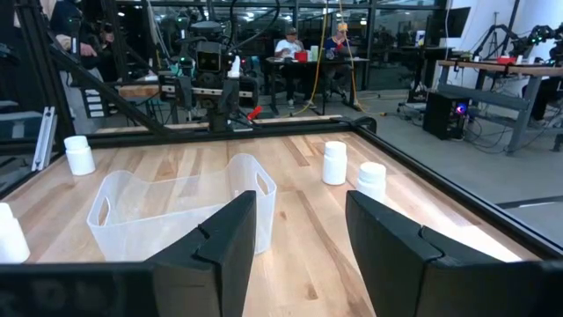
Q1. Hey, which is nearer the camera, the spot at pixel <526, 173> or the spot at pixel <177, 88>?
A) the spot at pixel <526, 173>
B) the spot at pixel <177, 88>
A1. B

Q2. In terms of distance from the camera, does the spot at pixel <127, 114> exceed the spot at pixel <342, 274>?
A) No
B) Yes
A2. B

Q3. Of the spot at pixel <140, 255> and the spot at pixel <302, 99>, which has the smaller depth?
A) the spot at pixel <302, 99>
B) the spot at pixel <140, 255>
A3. B

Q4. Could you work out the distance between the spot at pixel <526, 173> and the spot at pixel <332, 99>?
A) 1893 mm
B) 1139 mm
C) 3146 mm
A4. C

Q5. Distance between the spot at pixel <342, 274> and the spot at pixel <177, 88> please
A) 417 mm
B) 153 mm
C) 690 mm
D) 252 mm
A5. A

